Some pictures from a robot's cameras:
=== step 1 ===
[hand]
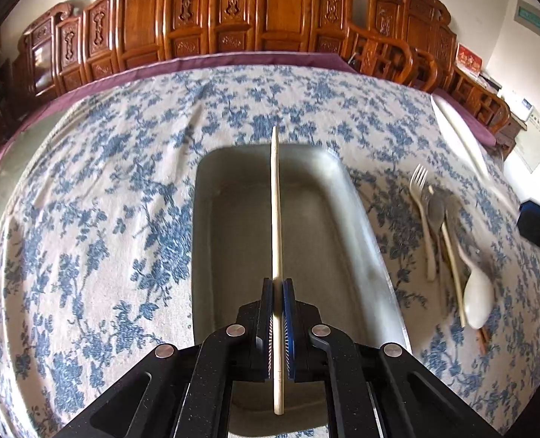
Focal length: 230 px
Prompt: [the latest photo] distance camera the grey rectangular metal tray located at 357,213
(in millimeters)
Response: 167 mm

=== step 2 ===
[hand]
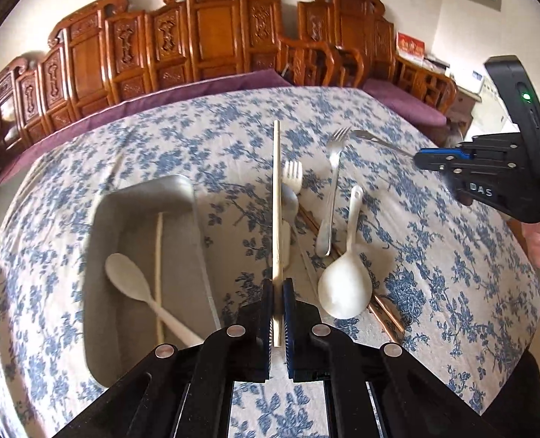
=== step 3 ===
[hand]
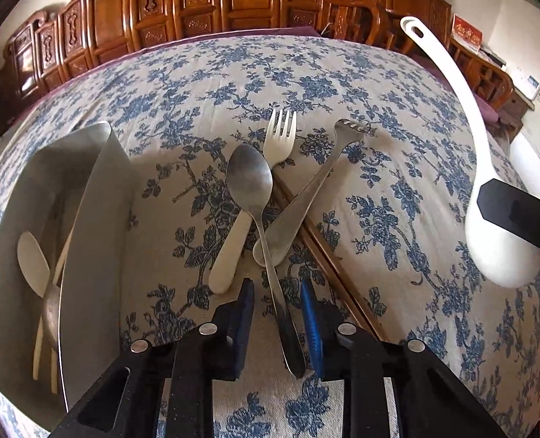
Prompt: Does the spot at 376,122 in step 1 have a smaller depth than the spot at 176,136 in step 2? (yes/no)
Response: yes

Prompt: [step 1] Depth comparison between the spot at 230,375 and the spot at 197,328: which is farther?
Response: the spot at 197,328

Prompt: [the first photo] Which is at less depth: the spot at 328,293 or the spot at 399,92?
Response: the spot at 328,293

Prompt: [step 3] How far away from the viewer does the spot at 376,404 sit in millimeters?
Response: 40 mm

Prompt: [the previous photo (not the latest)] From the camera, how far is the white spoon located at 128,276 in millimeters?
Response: 197 mm

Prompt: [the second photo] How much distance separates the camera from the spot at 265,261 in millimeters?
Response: 238 mm

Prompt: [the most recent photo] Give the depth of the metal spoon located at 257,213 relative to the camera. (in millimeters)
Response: 143 mm

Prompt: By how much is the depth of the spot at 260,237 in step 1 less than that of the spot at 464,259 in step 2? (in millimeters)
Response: 35 mm

